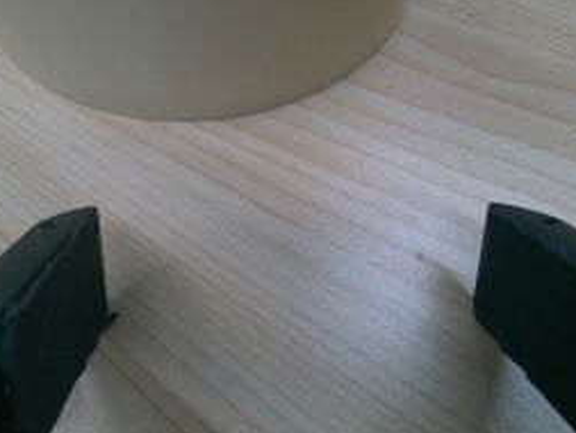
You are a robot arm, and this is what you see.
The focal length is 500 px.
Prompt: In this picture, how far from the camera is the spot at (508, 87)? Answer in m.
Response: 0.137 metres

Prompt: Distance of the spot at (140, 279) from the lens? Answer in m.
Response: 0.105 metres

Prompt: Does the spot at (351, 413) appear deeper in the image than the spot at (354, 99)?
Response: No

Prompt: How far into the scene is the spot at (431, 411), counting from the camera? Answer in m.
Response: 0.098 metres

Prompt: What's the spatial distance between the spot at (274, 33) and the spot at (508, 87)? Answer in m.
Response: 0.070 metres

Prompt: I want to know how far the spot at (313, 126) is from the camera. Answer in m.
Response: 0.127 metres

